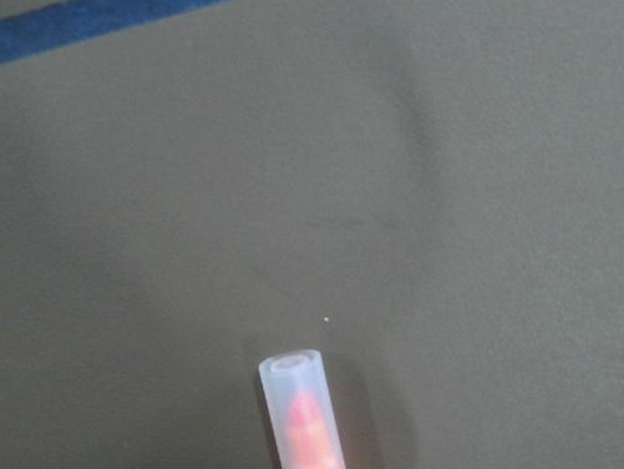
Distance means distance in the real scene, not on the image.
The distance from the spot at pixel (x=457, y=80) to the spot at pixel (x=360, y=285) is 56 millimetres.
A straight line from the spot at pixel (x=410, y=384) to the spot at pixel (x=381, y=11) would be 93 millimetres long.
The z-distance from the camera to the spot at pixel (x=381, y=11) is 141 millimetres.
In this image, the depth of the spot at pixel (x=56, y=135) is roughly 142 millimetres.
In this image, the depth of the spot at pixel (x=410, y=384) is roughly 150 millimetres.
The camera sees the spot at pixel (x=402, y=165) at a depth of 144 millimetres.
